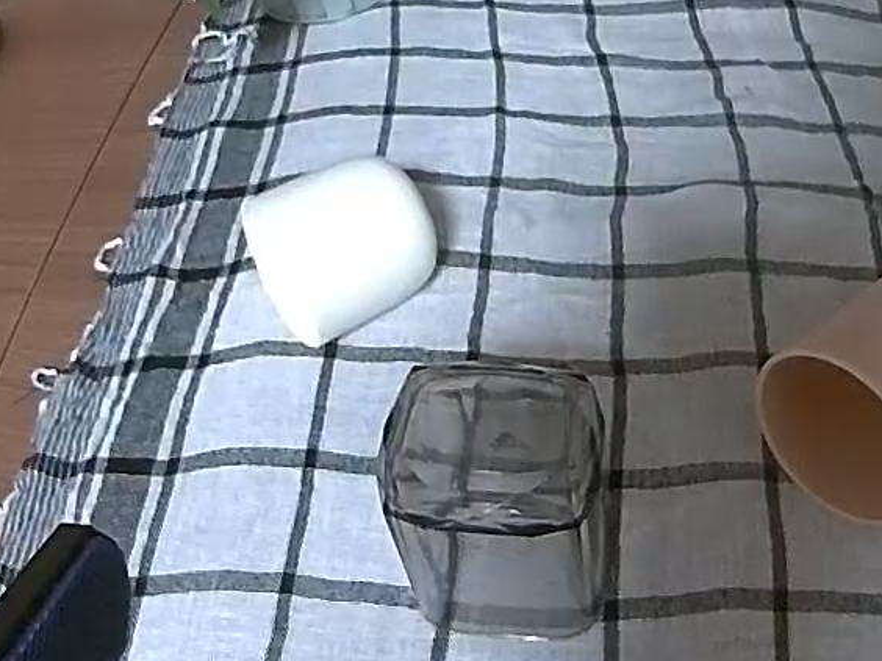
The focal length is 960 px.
Side to side, the width of the white cup at (x=346, y=238) is about 0.075m.
Ranking the checked cloth at (x=651, y=69) and the white cup at (x=346, y=238) by depth, the farther comes out as the checked cloth.
The 3D distance between the checked cloth at (x=651, y=69) and the white cup at (x=346, y=238) comes to 0.224m.
